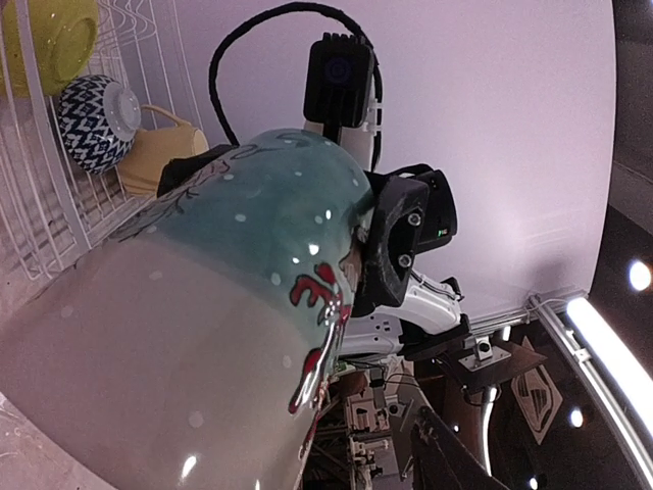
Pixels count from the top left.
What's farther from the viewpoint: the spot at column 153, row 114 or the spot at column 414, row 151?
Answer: The spot at column 414, row 151.
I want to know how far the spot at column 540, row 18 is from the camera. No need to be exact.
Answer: About 49 centimeters.
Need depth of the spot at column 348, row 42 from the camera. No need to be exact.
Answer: About 18 centimeters.
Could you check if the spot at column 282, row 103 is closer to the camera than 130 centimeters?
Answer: Yes.
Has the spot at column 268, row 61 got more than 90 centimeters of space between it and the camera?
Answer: No.
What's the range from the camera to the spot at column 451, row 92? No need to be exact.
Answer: About 56 centimeters.
